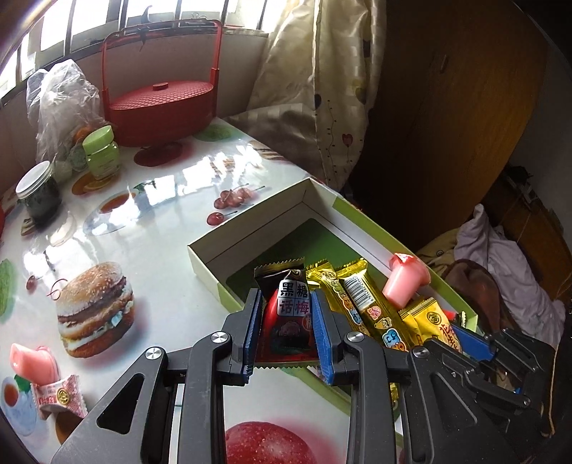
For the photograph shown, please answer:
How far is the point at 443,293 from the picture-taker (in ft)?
0.579

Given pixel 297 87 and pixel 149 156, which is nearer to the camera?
pixel 149 156

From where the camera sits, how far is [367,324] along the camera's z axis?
159 millimetres

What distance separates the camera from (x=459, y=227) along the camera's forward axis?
27.19 inches

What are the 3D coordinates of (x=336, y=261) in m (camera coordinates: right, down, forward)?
(0.051, 0.021, 0.209)

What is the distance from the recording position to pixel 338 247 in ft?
0.722

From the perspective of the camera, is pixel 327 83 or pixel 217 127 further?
pixel 327 83

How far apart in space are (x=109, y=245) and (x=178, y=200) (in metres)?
0.093

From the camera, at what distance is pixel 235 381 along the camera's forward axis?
0.064m

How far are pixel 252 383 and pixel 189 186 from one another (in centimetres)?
22.0

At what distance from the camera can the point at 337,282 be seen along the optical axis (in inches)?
6.65

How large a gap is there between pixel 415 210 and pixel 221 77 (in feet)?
2.852

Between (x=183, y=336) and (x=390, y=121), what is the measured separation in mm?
881

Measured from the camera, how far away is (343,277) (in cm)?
18.2

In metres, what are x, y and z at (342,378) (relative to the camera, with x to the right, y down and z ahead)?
(0.020, 0.049, 0.064)

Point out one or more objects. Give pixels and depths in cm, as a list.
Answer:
- glossy fruit-print bench (161,214): 20.8 cm

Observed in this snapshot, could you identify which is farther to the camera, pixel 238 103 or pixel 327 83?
pixel 238 103

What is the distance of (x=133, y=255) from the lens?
171mm
